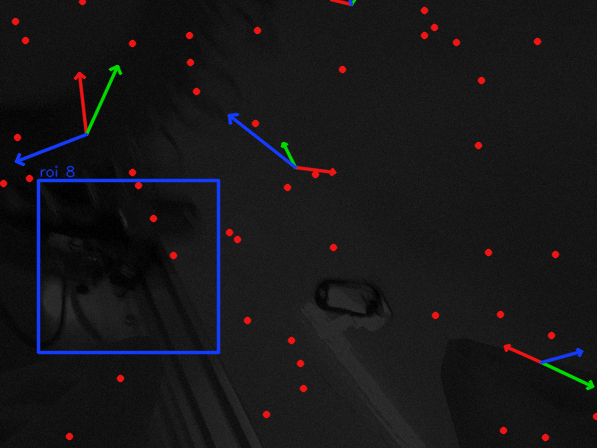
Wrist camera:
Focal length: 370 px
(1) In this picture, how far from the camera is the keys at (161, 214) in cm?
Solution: 15.3 centimetres
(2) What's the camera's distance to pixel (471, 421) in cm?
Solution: 8.0 centimetres
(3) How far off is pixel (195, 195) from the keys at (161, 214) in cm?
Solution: 22.1 centimetres
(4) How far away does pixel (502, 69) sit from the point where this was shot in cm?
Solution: 22.6 centimetres
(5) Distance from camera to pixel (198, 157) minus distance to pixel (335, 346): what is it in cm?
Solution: 14.5 centimetres
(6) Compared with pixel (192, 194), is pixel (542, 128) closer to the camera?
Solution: yes
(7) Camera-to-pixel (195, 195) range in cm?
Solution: 36.8 centimetres
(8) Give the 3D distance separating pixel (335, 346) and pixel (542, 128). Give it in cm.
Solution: 17.8 centimetres
